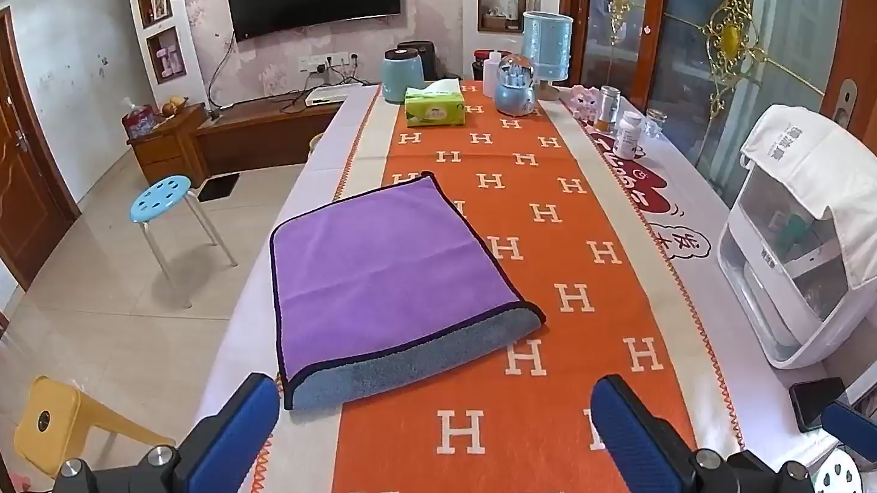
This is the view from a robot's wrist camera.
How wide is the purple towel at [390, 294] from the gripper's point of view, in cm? 29.3 cm wide.
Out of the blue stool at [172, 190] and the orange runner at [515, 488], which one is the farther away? I think the blue stool.
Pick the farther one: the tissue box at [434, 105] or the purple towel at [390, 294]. The tissue box is further away.
